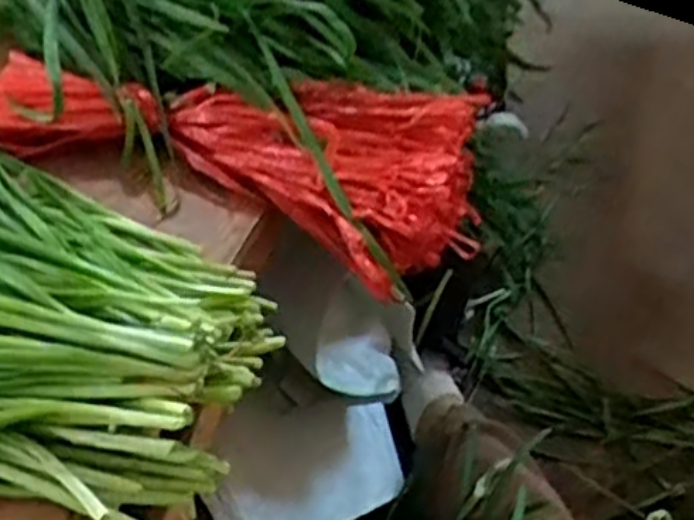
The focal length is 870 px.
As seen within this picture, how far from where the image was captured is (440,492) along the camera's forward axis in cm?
79.3

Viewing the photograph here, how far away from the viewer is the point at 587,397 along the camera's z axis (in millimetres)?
905

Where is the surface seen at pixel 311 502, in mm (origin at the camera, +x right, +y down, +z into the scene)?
(-30, 205, 739)

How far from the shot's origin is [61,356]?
38.3 centimetres

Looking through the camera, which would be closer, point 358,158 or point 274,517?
point 358,158

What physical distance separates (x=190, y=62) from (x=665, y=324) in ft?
2.355

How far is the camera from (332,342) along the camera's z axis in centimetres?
65.8

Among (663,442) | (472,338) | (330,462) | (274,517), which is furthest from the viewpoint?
(472,338)

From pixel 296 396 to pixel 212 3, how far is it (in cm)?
34.6

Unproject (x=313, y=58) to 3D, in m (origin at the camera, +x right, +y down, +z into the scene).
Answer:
(-0.022, -0.129, 0.558)

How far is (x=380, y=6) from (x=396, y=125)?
86mm

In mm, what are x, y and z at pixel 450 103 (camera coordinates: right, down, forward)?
(60, -92, 514)

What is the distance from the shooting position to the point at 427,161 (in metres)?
0.483

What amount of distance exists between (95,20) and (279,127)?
154 mm

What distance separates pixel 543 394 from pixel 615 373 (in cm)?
7.6

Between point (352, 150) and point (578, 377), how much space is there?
1.639ft

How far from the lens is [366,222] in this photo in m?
0.483

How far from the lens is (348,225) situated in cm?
47.8

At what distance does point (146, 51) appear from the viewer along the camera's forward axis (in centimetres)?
56.9

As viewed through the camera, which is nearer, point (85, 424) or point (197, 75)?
point (85, 424)

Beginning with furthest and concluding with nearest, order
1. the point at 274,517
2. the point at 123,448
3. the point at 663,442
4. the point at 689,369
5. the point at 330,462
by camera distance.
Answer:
the point at 689,369
the point at 663,442
the point at 330,462
the point at 274,517
the point at 123,448

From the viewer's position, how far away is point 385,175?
486 millimetres

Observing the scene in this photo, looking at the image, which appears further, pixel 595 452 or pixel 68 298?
pixel 595 452
